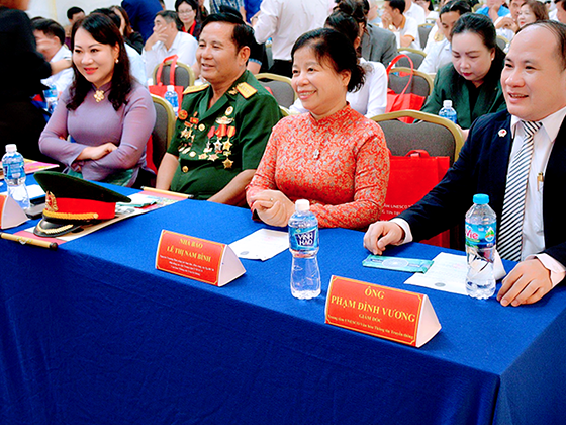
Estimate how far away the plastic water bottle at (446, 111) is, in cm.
266.9
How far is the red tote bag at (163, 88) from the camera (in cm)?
392.2
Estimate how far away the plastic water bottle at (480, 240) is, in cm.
116.1
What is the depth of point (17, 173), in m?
2.016
